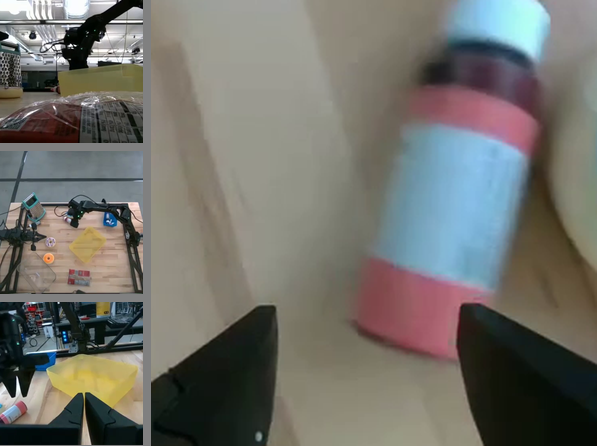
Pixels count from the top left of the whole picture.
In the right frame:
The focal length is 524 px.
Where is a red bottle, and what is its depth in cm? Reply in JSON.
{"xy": [446, 228], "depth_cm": 12.7}
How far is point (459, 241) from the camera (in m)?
0.127
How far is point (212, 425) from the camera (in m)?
0.064
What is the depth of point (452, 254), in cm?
12.8
